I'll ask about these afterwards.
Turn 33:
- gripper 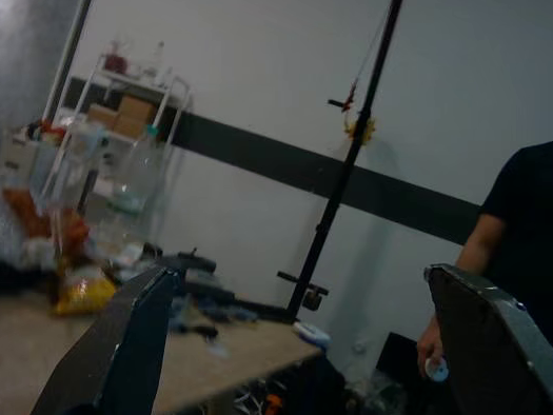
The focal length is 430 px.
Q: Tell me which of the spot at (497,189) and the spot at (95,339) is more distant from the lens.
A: the spot at (497,189)
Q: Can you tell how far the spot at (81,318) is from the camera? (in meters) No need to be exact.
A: around 0.52 m
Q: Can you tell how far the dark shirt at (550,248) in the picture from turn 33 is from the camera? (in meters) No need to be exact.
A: around 1.06 m
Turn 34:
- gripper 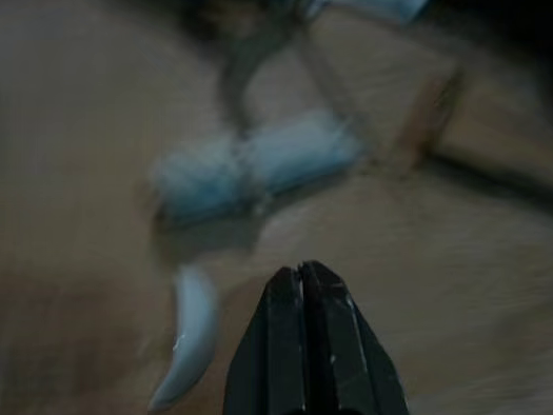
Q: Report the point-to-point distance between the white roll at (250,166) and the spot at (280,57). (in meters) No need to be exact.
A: around 0.06 m
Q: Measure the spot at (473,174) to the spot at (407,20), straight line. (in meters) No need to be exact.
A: around 0.07 m
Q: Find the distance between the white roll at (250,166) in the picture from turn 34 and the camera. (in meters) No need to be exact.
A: around 0.12 m
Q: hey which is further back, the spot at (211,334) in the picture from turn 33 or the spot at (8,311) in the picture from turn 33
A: the spot at (211,334) in the picture from turn 33
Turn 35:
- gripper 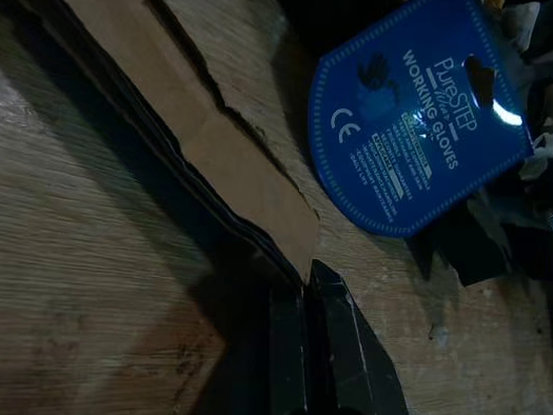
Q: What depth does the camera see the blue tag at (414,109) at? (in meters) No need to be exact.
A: around 0.13 m
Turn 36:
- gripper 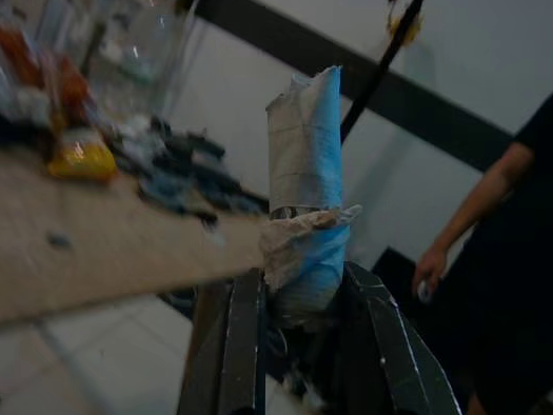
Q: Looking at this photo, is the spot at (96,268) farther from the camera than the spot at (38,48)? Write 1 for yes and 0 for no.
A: 0
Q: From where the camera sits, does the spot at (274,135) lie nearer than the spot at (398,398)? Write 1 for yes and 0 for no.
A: 0
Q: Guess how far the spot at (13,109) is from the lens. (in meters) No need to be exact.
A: around 0.46 m
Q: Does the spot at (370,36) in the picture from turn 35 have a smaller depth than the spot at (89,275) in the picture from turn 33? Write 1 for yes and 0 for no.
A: 1
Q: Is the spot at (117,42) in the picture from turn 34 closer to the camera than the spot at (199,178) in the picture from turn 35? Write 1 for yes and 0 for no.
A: 0
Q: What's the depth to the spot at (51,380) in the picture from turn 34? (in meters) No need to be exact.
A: around 0.10 m
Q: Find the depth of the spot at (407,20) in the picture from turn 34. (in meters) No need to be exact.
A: around 0.18 m
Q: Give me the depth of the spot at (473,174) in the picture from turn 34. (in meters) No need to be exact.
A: around 0.14 m
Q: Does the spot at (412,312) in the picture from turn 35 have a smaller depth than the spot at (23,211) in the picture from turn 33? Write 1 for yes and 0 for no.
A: 1
